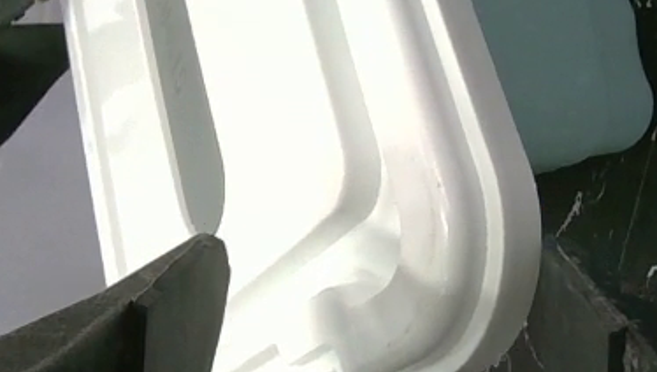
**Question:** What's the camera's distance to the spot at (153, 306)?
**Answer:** I'd say 11 cm.

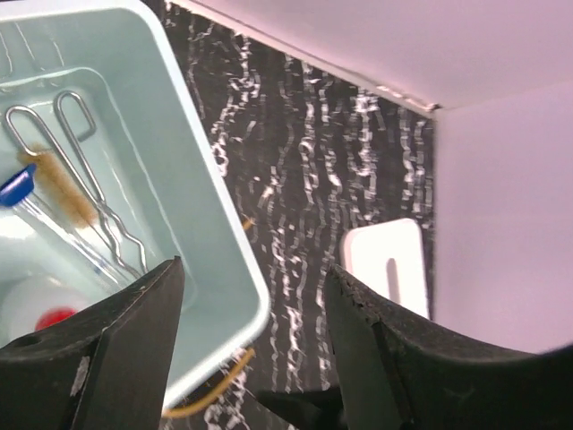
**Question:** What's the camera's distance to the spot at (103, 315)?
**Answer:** I'd say 8 cm.

